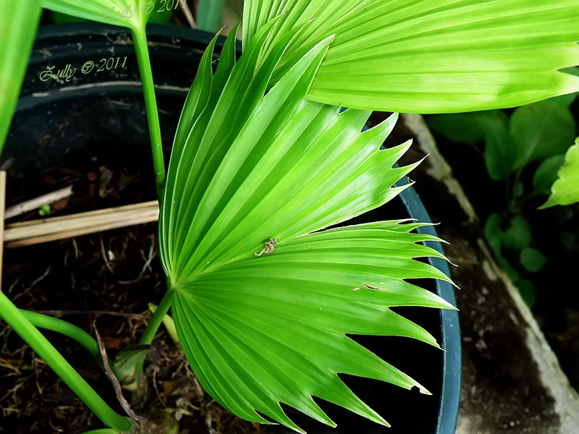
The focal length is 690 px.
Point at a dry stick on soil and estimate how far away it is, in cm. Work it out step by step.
Position in the image: (79, 223)
Endpoints: (3, 238), (157, 210)
Size in the image = √((157 - 3)² + (238 - 210)²) = 157 px
Real size ≈ 11.8 cm
Depth = focal length × real size / size in the image = 690 × 11.8 / 157 = 51.9 cm
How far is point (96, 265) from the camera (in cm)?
52.7
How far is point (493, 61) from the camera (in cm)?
34.4
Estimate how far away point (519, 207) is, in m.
0.671
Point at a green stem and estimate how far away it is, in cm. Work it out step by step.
Position in the image: (150, 106)
Endpoints: (138, 28), (161, 200)
Size in the image = √((161 - 138)² + (200 - 28)²) = 174 px
Real size ≈ 9.7 cm
Depth = focal length × real size / size in the image = 690 × 9.7 / 174 = 38.5 cm
